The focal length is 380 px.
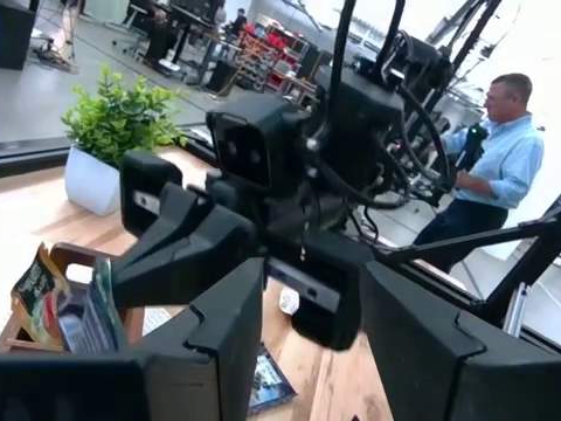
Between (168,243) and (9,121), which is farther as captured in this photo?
(9,121)

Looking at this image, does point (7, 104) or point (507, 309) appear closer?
point (507, 309)

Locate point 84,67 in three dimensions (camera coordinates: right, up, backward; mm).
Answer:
(-2237, 1637, -4336)

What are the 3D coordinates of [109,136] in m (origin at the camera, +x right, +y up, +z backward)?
(-0.184, 0.080, -0.409)

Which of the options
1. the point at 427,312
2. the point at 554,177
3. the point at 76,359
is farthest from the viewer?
the point at 554,177

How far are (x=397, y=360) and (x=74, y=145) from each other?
43.9 cm

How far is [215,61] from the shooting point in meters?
4.675

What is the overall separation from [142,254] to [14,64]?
4.365m

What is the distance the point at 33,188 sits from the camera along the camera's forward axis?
0.447 m

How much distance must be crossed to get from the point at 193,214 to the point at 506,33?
4683 mm

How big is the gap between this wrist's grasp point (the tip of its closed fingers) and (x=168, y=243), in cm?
12.4

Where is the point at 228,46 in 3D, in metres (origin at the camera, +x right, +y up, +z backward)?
(-0.631, 1.994, -4.605)

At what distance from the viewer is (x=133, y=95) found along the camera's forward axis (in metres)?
0.411

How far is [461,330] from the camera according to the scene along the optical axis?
6.6cm

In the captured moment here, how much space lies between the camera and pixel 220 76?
4732mm

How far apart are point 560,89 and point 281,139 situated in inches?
186.70

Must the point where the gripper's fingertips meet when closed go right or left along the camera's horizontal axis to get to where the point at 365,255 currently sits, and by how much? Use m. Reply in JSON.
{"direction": "right", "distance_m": 0.032}

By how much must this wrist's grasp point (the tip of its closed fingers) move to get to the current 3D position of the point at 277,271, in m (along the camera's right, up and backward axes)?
(-0.013, -0.015, -0.104)

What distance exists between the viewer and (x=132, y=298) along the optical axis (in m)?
0.186

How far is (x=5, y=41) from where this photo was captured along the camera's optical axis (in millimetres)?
3392

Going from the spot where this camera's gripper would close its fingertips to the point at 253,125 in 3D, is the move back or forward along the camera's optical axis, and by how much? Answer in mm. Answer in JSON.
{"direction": "forward", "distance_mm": 103}

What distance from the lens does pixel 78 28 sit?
16.132 feet

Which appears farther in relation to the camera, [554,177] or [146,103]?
[554,177]

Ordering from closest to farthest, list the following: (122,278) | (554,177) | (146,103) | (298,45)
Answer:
(122,278)
(146,103)
(554,177)
(298,45)

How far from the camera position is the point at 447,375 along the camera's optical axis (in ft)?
0.205

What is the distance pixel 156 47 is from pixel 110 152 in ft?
16.222

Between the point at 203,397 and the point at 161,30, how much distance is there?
17.485ft
